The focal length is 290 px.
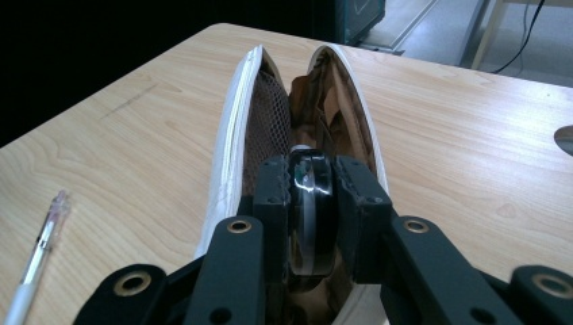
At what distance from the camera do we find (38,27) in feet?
2.493

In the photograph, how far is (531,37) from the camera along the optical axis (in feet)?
4.915

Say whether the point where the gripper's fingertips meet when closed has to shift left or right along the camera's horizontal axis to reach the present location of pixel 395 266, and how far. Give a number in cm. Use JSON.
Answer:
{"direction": "right", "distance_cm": 1.7}

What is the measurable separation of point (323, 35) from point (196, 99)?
1.123m

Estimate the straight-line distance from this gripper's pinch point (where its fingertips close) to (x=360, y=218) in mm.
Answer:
40

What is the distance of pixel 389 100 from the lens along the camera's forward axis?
1.070 ft

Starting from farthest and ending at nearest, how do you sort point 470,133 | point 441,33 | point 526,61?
point 441,33 → point 526,61 → point 470,133

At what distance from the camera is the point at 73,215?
27.3cm

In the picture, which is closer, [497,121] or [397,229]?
[397,229]

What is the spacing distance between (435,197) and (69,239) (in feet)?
1.028

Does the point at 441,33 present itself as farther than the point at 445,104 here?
Yes

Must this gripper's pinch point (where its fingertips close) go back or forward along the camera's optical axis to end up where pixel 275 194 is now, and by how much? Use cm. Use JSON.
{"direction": "back", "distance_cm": 3.3}

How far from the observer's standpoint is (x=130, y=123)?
1.190 ft

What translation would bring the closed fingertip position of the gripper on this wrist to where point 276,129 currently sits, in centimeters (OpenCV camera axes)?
(-1.6, -3.2, 11.3)

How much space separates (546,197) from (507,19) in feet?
6.325

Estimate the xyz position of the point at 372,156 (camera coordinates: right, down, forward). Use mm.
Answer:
(37, -2, 125)

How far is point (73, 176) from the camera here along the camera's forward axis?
1.016 feet

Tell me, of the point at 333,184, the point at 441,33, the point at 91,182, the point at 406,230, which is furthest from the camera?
the point at 441,33

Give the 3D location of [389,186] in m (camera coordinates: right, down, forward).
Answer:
(0.088, 0.020, 0.249)

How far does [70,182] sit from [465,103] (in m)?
0.422

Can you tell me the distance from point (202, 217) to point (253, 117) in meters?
0.111

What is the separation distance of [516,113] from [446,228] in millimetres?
163

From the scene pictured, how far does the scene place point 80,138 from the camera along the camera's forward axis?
355mm

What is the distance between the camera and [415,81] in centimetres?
34.4

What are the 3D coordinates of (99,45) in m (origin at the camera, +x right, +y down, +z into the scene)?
(-0.566, -0.355, 0.886)

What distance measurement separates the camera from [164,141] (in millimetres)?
331
